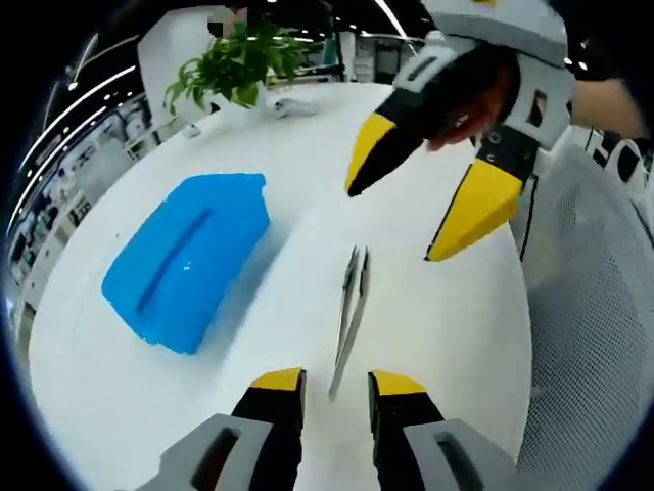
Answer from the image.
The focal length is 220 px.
Query: Which is farther away in this picture, the blue container at (190,256) or the white table at (429,338)?
Result: the blue container
Query: Which one is deeper in the image, point (332,226) or point (327,410)?
Result: point (332,226)
Query: How far apart, point to point, are the white table at (429,338) and the blue container at (190,256)? Roughly is fine.
Result: 238 mm
Query: Find the distance between point (315,231) and the camera. Roughly is fine.
Result: 205 mm
Query: checking depth order, point (242,170) or point (403,389) nearer the camera?
Result: point (403,389)
Query: How far is point (236,264) from me, looking through this camera? Roughly is fine.
Result: 172 mm
Query: Need depth of point (171,270) from the camera. Roughly is fine.
Result: 179 mm
Query: Please estimate how far point (315,231) lies from point (242,170). Roughly is fine.
Result: 194 mm
